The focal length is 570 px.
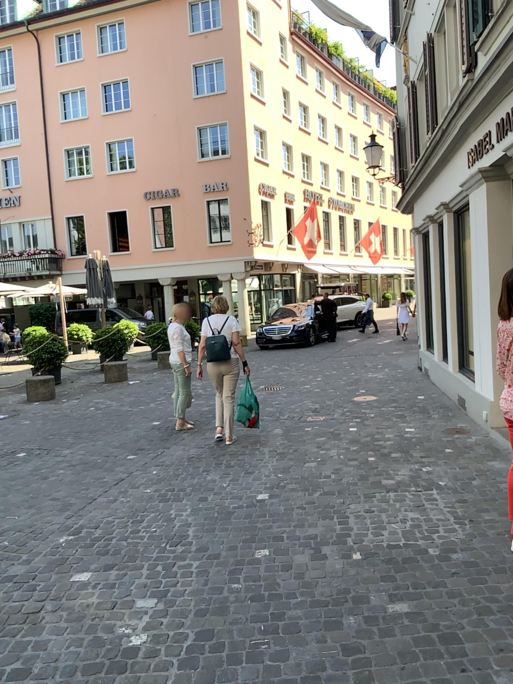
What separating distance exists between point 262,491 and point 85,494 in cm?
153

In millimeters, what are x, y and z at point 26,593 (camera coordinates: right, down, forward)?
(-1301, 1427, 3217)

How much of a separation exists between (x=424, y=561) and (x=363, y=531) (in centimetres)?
53

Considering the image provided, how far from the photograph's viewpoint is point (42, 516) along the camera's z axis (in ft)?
14.5

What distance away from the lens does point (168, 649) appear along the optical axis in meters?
2.61

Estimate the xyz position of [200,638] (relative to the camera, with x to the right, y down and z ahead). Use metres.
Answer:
(-0.27, 1.40, 2.67)

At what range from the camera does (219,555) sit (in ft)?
11.6

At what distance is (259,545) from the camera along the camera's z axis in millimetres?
3617

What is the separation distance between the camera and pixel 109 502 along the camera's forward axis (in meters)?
4.64

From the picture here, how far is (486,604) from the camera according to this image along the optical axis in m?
2.74

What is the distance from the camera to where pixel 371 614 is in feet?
8.96

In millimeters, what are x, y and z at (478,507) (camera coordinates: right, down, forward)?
(1518, 1153, 3926)

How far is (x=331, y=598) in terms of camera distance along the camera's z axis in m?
2.91

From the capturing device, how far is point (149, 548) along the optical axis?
3725 mm
